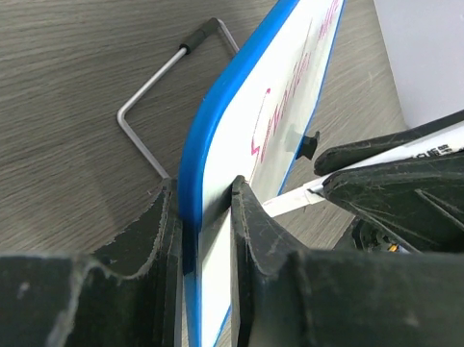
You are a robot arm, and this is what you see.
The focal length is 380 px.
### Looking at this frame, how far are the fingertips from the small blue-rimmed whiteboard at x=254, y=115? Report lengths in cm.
approx 3.5 centimetres

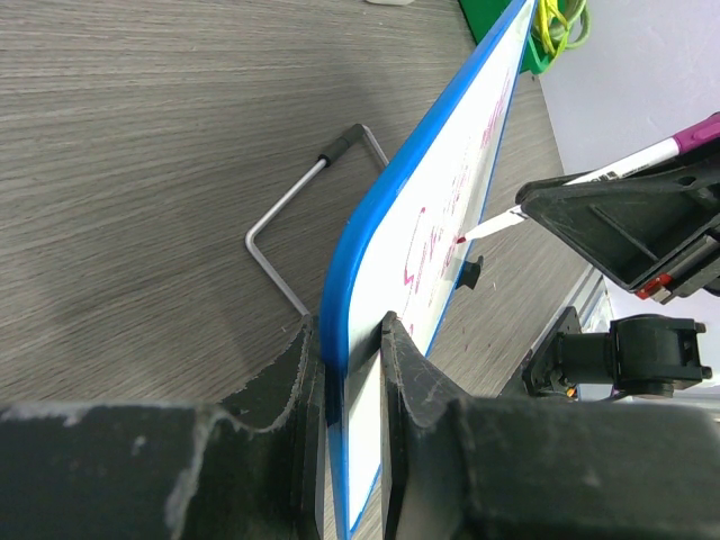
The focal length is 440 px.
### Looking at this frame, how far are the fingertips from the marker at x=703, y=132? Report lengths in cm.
approx 21.9 centimetres

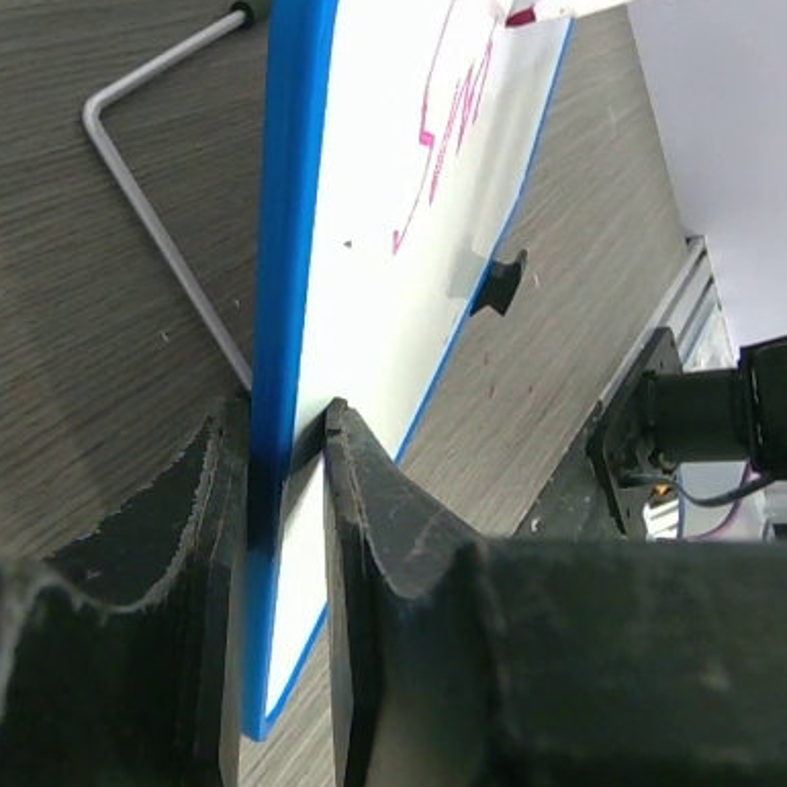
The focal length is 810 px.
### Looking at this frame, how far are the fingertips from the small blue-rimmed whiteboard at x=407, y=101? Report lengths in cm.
approx 6.1 centimetres

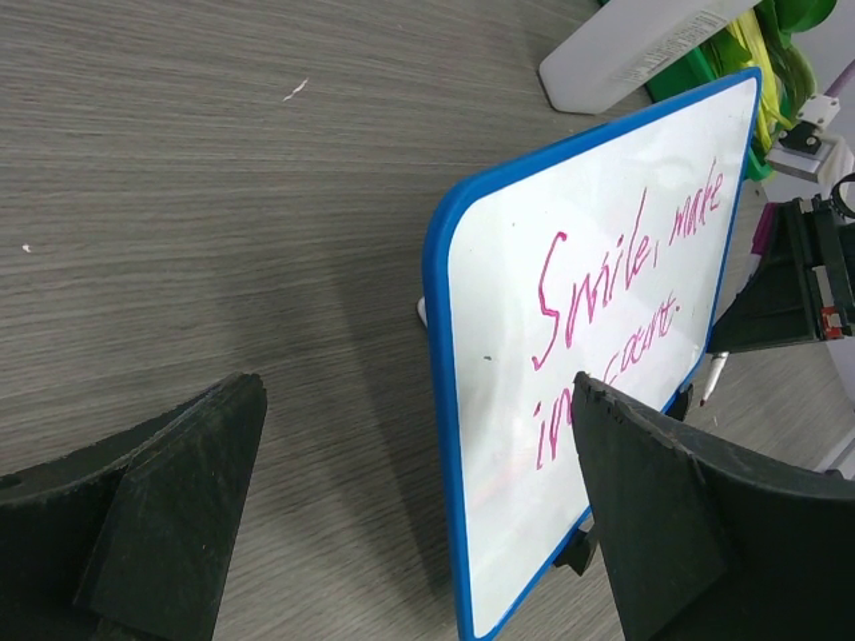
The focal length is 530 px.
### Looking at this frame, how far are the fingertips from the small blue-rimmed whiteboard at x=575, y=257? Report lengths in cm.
approx 8.4 centimetres

